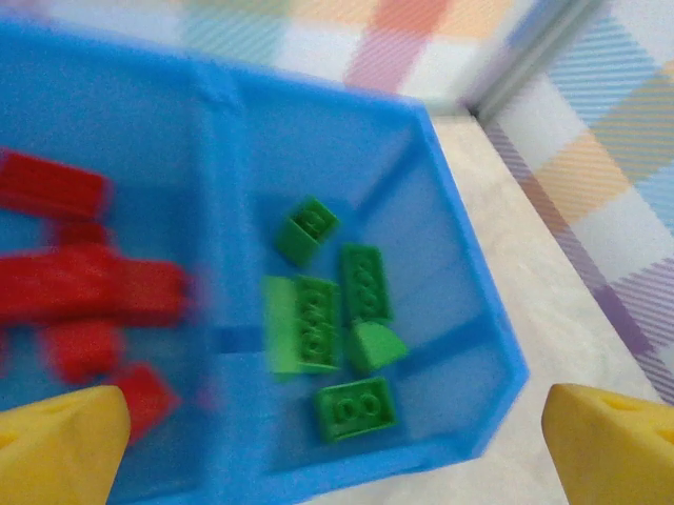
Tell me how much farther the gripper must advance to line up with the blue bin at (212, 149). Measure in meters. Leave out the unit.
0.147
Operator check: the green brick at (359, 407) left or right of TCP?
right
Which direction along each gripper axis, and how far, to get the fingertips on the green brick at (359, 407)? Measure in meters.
0.018 to the right; 0.133 down; 0.127 forward
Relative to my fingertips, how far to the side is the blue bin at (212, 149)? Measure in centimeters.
6.2 to the left
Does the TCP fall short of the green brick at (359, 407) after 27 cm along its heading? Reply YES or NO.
NO
